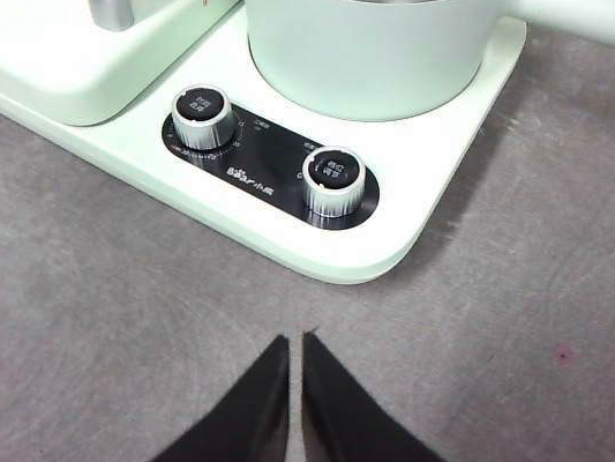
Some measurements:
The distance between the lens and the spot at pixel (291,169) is 29.3 cm.
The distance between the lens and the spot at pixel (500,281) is 32.0 cm.
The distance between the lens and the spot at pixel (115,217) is 33.8 cm.
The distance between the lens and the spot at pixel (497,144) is 37.7 cm.
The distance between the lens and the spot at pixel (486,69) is 33.7 cm.
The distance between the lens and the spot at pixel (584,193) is 35.6 cm.
